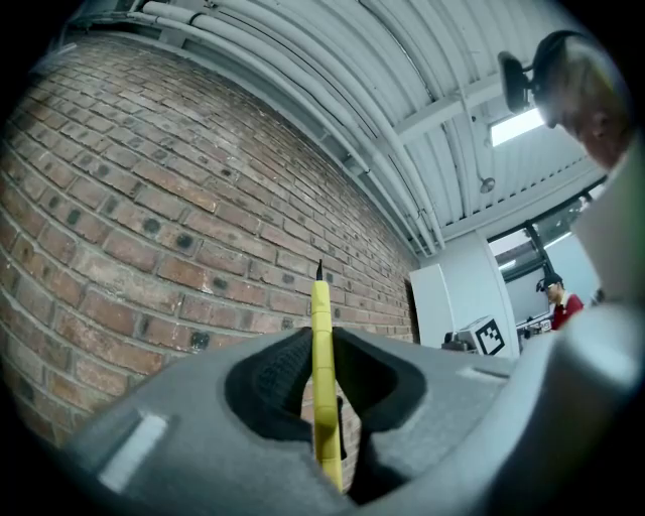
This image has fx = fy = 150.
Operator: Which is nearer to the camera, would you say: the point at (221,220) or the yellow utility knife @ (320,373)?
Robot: the yellow utility knife @ (320,373)
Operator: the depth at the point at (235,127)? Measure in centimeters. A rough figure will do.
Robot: 43 centimeters
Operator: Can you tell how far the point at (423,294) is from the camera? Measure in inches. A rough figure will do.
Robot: 41 inches
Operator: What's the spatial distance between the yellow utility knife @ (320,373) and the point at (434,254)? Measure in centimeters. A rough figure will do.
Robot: 258 centimeters
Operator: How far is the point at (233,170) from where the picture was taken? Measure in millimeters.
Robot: 384 millimeters
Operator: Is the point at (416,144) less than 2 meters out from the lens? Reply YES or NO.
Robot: YES
